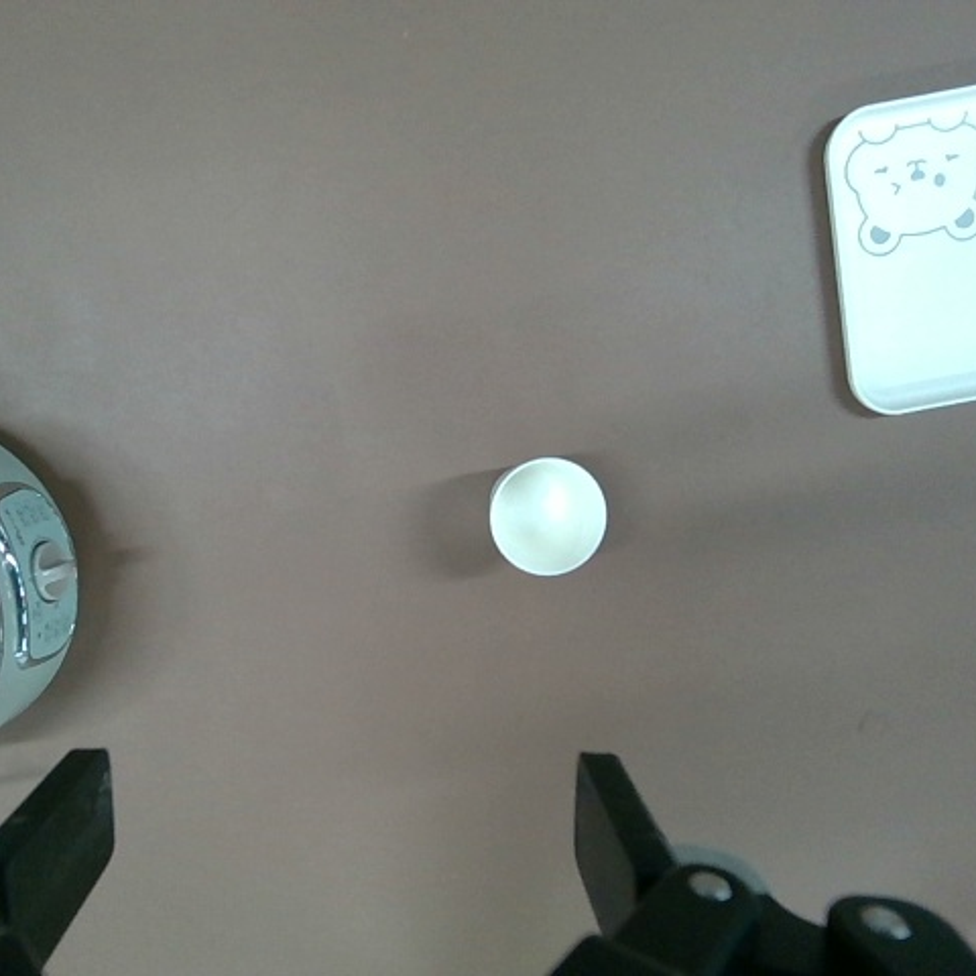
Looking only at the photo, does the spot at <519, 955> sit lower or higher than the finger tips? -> lower
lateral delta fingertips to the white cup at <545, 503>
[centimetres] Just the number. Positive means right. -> 11.2
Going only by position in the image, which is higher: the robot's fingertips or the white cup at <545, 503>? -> the white cup at <545, 503>
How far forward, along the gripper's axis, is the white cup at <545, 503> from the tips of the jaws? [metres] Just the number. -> 0.368
